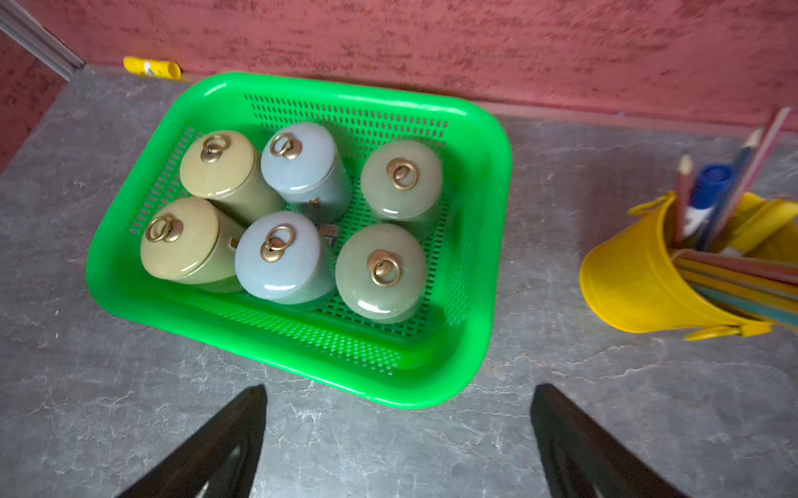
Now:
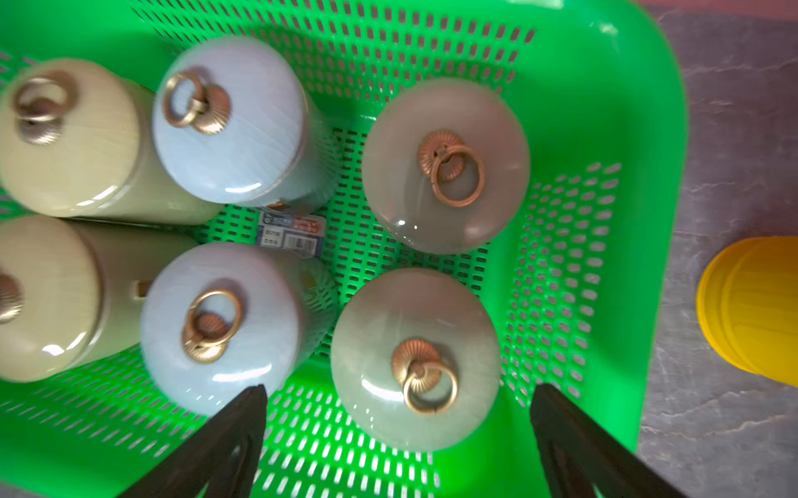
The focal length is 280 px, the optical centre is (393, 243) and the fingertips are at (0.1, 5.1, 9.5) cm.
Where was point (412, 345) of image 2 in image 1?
[378, 253]
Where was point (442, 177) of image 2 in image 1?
[396, 176]
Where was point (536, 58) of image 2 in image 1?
[451, 134]
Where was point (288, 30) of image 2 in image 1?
[330, 122]
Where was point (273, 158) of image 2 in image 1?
[317, 172]
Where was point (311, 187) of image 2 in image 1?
[334, 198]
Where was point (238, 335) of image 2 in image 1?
[289, 248]
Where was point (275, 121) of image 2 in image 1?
[321, 156]
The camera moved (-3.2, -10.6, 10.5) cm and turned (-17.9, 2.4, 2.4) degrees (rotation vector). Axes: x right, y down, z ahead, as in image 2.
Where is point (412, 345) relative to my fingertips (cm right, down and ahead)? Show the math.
In image 1: (378, 253)
Lens distortion: small
Corrected for the turn = (378, 253) rotated by (17.9, -2.4, -2.4) degrees = (364, 164)
Shift in y = 164 - 345 = -181 px
Pixels from centre = 164 - 243 = -79 px
Depth = (focal length · move down - pixels from centre · move ahead) / shift = (280 · (-10.6) - (-79) · 10.5) / (-181) = (-2968 - (-829.5)) / (-181) = -2138.5 / (-181) = 11.8 cm
Right of the camera ≈ 0.8 cm
Down from the camera ≈ 4.0 cm
Offset = (right, down, depth) - fingertips = (0.8, 4.0, 11.8) - (0.1, 5.1, 9.5) = (0.7, -1.1, 2.3) cm
Between the fingers? no
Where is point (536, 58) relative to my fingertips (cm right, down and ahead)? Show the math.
In image 1: (451, 134)
Lens distortion: small
Corrected for the turn = (451, 134) rotated by (17.9, -2.4, -2.4) degrees = (442, 14)
Shift in x = 442 - 536 = -94 px
Pixels from centre = 442 - 393 = 49 px
Depth = (focal length · move right - pixels from centre · move ahead) / shift = (280 · (-3.2) - 49 · 10.5) / (-94) = (-896 - 514.5) / (-94) = -1410.5 / (-94) = 15.0 cm
Right of the camera ≈ 7.7 cm
Down from the camera ≈ -9.3 cm
Offset = (right, down, depth) - fingertips = (7.7, -9.3, 15.0) - (0.1, 5.1, 9.5) = (7.6, -14.4, 5.5) cm
Between the fingers? no
